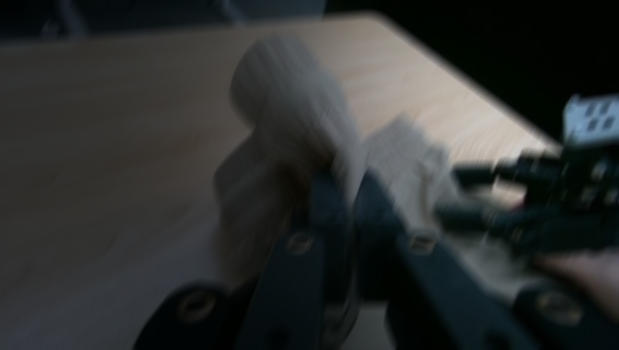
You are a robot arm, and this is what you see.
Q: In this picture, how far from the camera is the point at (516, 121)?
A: 45.0cm.
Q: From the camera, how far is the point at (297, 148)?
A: 11.9cm.
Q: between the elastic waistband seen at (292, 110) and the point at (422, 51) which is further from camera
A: The point at (422, 51).
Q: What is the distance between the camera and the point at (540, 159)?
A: 27.6cm.
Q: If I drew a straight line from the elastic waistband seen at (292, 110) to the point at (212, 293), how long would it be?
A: 6.7cm.
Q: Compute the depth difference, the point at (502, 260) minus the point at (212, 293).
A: 20.0cm.
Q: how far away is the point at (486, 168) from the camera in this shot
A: 29.5cm.
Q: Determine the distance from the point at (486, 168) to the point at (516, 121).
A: 21.3cm.
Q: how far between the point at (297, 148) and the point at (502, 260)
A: 23.3cm.
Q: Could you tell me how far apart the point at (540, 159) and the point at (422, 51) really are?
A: 31.2cm.
